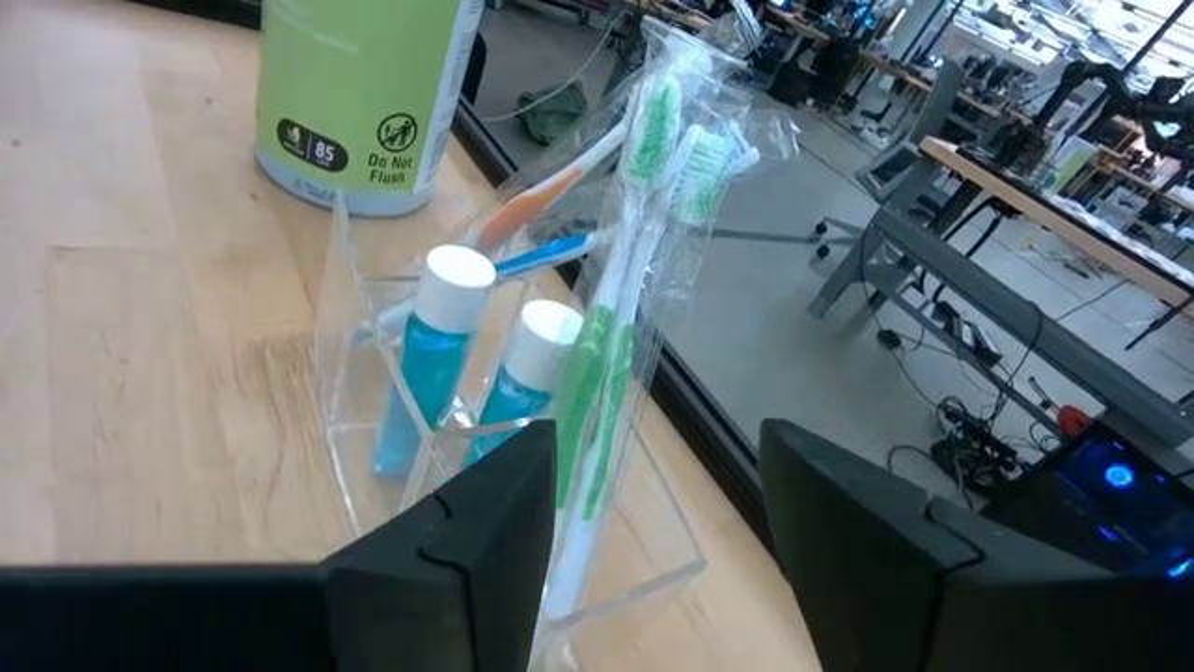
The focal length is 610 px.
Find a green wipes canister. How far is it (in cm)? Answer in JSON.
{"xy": [362, 56], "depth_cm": 29.9}
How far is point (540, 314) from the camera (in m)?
0.187
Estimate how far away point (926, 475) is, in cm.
205.2
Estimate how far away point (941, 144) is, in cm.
220.3
